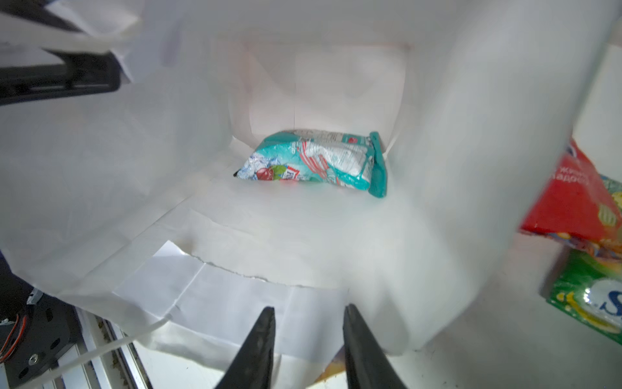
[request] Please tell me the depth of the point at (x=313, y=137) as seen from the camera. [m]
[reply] I'd estimate 0.236 m.
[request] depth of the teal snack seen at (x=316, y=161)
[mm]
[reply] It's about 222 mm away.
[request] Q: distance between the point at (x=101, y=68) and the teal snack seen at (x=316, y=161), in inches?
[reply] It comes to 6.5 in.
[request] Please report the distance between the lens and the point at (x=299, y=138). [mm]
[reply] Roughly 236 mm.
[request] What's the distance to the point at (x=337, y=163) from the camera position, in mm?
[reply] Its depth is about 215 mm.
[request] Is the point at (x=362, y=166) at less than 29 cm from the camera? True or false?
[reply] True
